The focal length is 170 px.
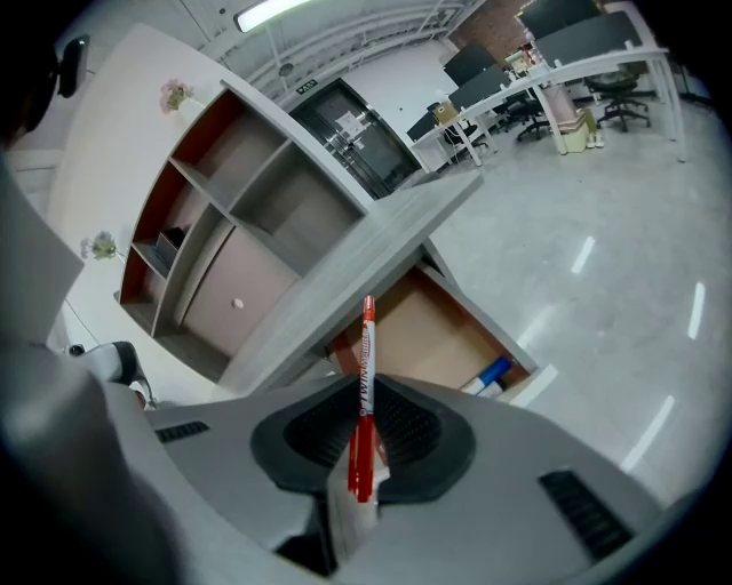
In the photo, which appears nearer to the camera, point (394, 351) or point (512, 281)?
point (394, 351)

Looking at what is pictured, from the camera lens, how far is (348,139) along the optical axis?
7.818 feet

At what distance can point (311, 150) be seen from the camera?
1.089ft

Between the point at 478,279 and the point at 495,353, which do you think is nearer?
the point at 495,353

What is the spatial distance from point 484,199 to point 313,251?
1.612m

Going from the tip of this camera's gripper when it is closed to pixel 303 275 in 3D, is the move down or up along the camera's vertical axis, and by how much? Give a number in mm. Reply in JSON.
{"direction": "up", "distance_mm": 102}

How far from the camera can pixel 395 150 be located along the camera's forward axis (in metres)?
2.554

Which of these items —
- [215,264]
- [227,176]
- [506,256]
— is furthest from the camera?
[506,256]

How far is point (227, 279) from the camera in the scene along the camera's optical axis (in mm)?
514

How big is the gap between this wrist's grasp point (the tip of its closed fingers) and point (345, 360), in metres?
0.122

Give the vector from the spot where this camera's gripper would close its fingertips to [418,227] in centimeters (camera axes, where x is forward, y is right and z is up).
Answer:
(4.7, 5.6, 11.6)

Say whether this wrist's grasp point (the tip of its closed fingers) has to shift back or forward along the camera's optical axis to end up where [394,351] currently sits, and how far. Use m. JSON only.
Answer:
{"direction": "forward", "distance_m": 0.124}

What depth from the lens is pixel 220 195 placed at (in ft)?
1.098

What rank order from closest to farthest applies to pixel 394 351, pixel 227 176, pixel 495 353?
pixel 495 353 < pixel 394 351 < pixel 227 176

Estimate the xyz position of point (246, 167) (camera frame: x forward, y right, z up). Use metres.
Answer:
(0.386, -0.364, 0.383)

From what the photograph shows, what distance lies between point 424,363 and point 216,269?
2.265 feet

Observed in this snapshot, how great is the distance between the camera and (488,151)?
1798 millimetres

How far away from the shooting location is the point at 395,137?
242.5 cm

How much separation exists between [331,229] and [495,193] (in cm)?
159.7

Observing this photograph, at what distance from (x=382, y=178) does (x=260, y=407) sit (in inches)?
137.82

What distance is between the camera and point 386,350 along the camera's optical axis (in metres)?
0.236

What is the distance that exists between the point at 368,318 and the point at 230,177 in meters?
0.619

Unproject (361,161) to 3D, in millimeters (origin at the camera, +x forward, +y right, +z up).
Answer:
(2601, -86, 2338)

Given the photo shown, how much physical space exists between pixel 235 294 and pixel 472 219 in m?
1.634

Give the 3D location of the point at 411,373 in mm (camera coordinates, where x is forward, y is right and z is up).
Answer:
(208, 57, -103)

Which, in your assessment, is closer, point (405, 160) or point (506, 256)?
point (506, 256)

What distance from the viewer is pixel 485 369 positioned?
167 mm
